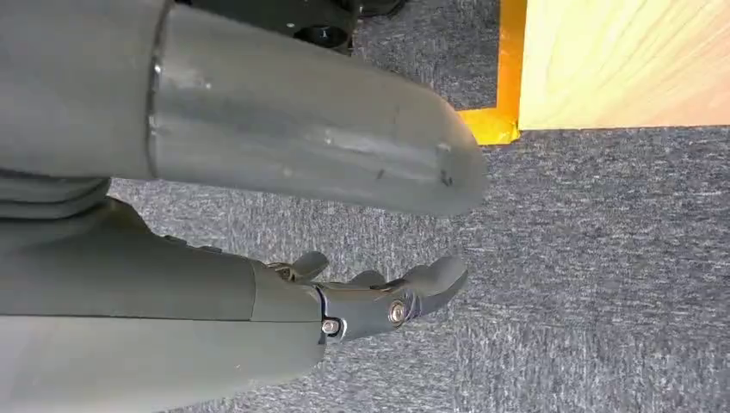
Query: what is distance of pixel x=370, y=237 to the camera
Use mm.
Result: Approximately 704 mm
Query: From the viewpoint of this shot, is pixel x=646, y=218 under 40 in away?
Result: Yes
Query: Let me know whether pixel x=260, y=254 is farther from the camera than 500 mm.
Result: Yes
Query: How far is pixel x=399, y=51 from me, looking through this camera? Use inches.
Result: Approximately 26.0 in
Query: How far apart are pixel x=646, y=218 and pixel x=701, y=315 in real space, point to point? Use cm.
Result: Approximately 15.5 cm
